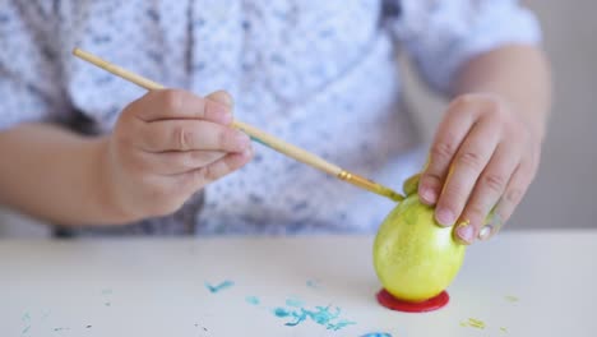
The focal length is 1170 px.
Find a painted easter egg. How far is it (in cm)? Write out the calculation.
Position in the image: (415, 252)
Opposite edges: (405, 187), (424, 300)
Apparent span = √((424 - 405)² + (300 - 187)²) = 115 px
True span ≈ 5.4 cm
Depth = focal length × true span / apparent span = 1170 × 5.4 / 115 = 54.9 cm
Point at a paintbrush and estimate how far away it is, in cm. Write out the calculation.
Position in the image: (254, 133)
Opposite edges: (73, 51), (402, 199)
Apparent span = √((402 - 73)² + (199 - 51)²) = 361 px
True span ≈ 17.5 cm
Depth = focal length × true span / apparent span = 1170 × 17.5 / 361 = 56.7 cm
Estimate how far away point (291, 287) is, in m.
0.590
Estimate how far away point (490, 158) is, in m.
0.572
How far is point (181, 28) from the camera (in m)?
0.681
